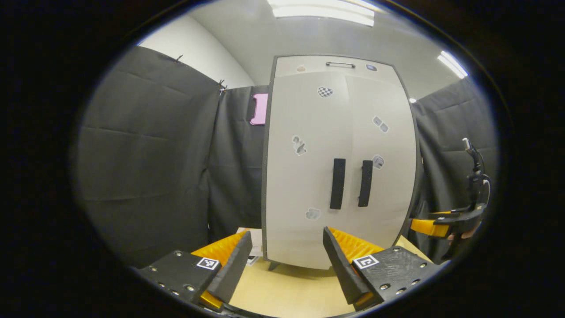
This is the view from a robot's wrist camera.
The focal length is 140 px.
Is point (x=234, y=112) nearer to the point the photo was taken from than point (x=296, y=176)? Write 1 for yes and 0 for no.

0

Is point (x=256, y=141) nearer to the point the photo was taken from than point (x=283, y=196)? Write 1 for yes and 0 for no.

0

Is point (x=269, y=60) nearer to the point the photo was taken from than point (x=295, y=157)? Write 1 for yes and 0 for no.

0

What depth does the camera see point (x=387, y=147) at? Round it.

33 cm

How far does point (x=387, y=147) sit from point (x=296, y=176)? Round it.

30 cm

